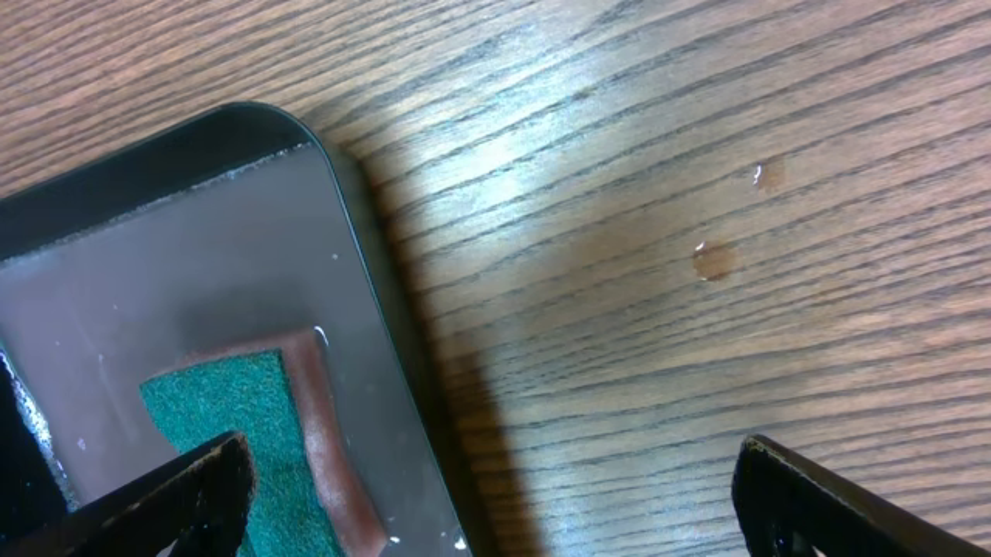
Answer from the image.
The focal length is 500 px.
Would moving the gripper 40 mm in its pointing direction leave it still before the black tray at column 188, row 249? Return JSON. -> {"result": true}
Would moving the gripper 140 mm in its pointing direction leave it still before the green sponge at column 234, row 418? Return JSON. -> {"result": false}
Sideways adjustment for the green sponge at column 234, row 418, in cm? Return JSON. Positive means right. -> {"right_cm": -8.4}
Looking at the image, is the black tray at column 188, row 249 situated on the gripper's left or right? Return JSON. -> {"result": "left"}
